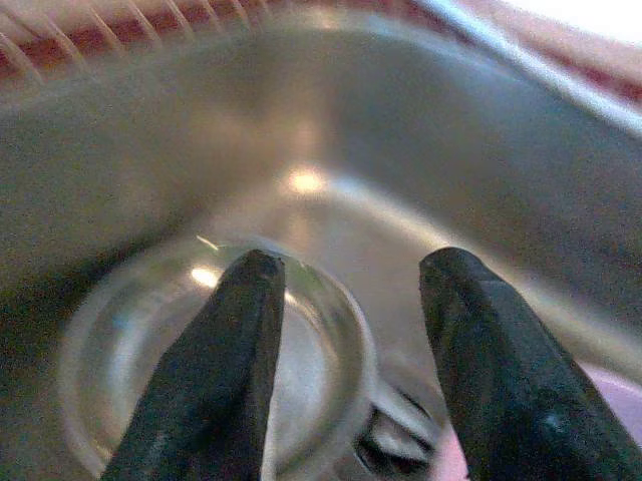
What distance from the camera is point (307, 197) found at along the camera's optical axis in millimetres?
307

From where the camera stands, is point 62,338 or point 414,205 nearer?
point 62,338

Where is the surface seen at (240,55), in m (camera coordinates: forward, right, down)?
(0.238, -0.047, -0.107)

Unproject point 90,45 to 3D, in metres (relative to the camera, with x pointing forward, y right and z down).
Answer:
(0.177, -0.101, -0.084)

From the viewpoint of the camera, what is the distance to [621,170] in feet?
0.688

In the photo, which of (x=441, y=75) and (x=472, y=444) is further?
(x=441, y=75)

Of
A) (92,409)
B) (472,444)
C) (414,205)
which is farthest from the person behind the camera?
(414,205)

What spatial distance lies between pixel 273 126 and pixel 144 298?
5.50 inches

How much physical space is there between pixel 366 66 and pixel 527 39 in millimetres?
103

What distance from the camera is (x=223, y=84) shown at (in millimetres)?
239

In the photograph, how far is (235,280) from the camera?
0.259ft

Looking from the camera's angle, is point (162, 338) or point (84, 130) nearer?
point (84, 130)

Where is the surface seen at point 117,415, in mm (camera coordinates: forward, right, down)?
(212, -106, 94)

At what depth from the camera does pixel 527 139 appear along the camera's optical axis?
22.9 centimetres

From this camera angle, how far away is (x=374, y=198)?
30.5cm

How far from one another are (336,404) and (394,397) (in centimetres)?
3.8

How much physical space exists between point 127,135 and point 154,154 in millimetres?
22

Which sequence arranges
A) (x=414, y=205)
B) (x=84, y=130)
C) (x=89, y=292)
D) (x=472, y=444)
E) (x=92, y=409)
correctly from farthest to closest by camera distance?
(x=414, y=205)
(x=89, y=292)
(x=92, y=409)
(x=84, y=130)
(x=472, y=444)

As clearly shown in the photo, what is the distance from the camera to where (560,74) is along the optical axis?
0.211m

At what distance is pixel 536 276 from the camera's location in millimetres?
266

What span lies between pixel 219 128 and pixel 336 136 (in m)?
0.084

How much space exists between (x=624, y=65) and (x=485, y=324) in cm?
26.7

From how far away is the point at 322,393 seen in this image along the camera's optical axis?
217 mm
